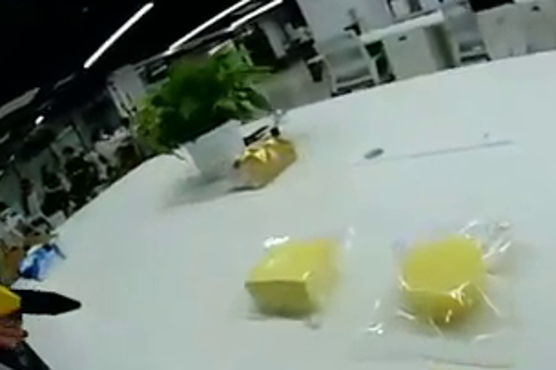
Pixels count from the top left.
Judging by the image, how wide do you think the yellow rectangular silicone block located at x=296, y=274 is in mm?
95 mm
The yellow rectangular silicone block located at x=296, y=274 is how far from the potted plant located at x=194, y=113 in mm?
635 mm
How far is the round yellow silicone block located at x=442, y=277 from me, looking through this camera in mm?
293 mm
